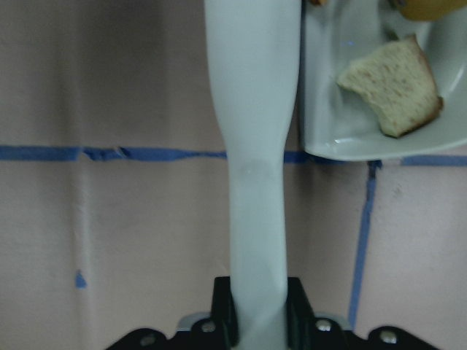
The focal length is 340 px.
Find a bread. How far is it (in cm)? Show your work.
Pixel: (392, 79)
Edges: (373, 53), (413, 130)
Size in the image = √((413 - 373)² + (130 - 53)²) = 87 px
Actual size ≈ 6.9 cm
Depth = focal length × actual size / size in the image = 340 × 6.9 / 87 = 27.0 cm
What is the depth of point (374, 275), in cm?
29.6
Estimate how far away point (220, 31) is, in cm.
13.4
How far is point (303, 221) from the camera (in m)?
0.27
